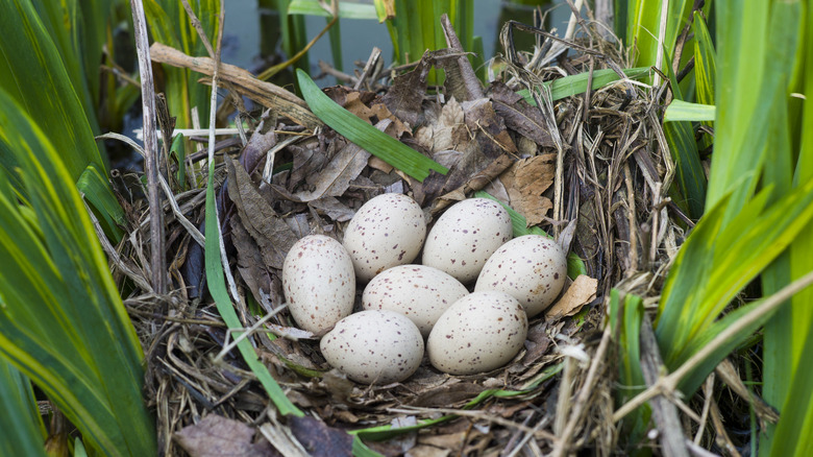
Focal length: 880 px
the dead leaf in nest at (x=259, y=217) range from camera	36.7 cm
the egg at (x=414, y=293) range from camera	35.5 cm
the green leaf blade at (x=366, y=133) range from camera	38.3 cm
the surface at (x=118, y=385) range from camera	27.3 cm
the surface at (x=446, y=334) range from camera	33.8 cm
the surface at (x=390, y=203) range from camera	37.3 cm
